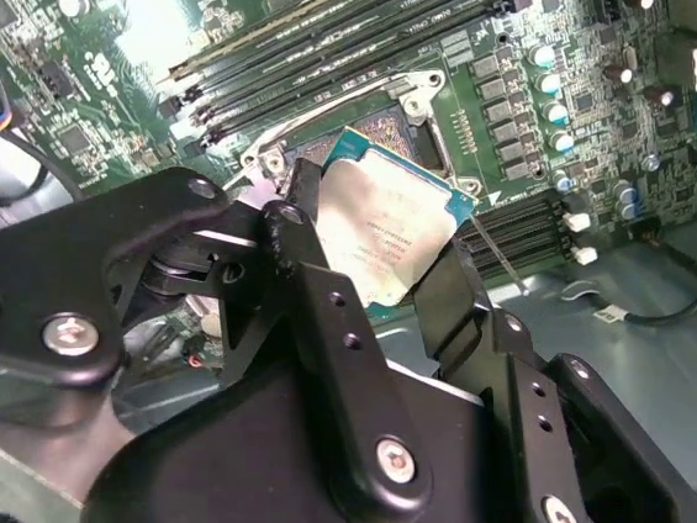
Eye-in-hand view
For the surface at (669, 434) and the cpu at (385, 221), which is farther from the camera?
surface at (669, 434)
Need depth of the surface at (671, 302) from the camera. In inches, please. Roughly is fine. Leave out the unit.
9
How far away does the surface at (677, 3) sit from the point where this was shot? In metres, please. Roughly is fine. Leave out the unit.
0.19
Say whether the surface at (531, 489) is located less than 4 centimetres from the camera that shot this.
No.
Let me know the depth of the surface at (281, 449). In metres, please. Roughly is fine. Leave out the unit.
0.06
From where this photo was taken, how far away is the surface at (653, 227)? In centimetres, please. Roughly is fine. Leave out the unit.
25
